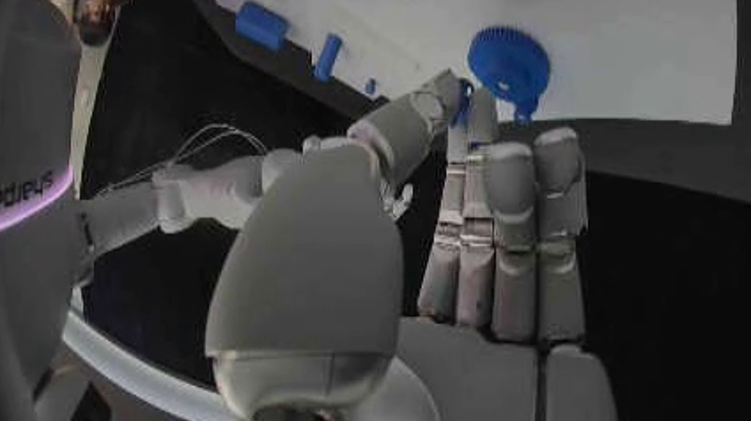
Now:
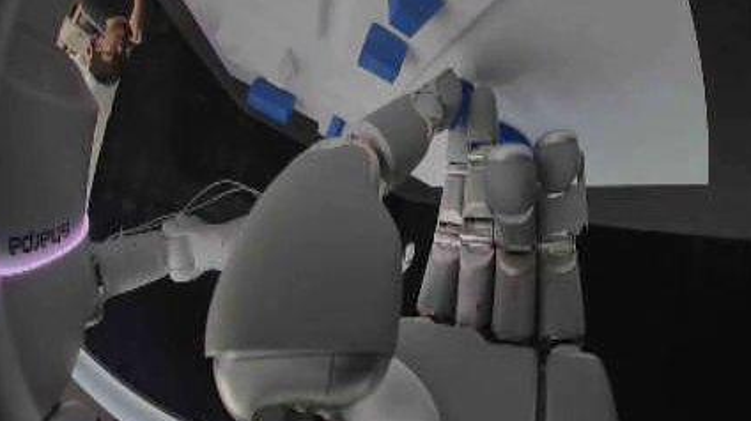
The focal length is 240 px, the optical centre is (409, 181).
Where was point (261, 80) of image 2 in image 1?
[250, 4]
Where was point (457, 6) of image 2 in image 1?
out of view
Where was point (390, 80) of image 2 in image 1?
out of view
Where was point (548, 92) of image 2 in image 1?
out of view
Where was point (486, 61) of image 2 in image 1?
out of view
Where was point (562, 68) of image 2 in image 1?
out of view
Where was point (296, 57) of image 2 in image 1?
out of view
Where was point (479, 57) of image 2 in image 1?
out of view
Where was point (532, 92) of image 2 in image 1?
out of view
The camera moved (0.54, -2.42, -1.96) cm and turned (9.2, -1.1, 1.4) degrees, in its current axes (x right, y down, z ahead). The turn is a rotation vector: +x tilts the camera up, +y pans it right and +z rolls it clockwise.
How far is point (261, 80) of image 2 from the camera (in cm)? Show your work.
In image 1: (250, 4)
Lens distortion: too large to triangulate
Depth by eye ≈ 26.0 cm
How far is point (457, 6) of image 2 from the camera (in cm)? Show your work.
In image 1: out of view, so can't triangulate
Depth by eye ≈ 8.6 cm
